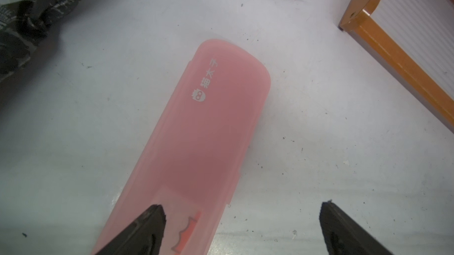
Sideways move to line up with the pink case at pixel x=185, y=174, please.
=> Close to 4.4 cm left.
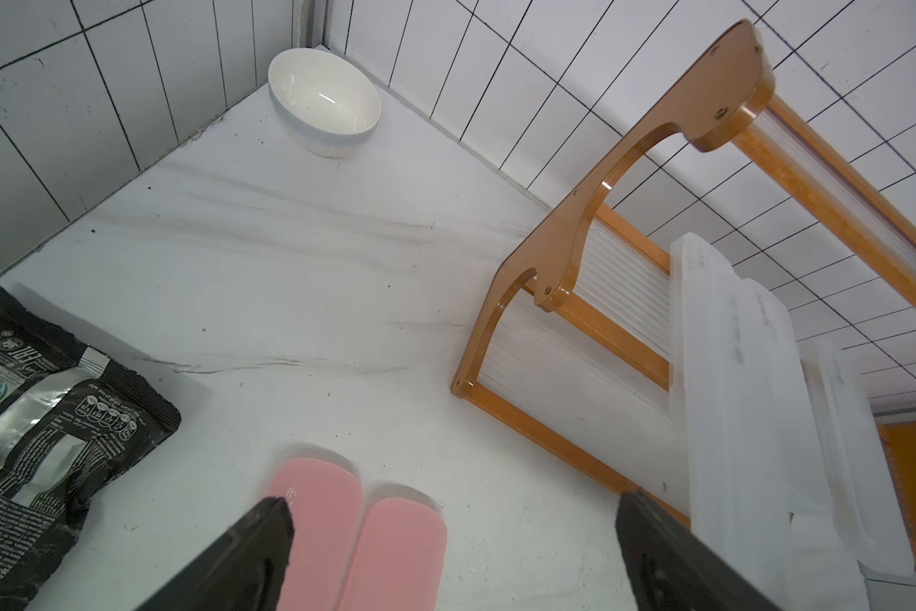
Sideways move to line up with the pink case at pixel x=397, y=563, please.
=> Close to 3.8 cm left.
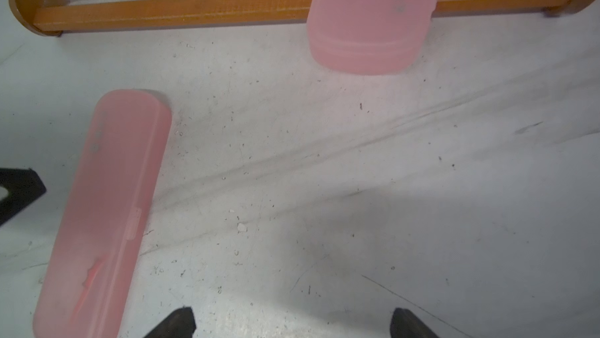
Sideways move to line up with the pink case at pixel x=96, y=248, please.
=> Close to 18.0 cm left.
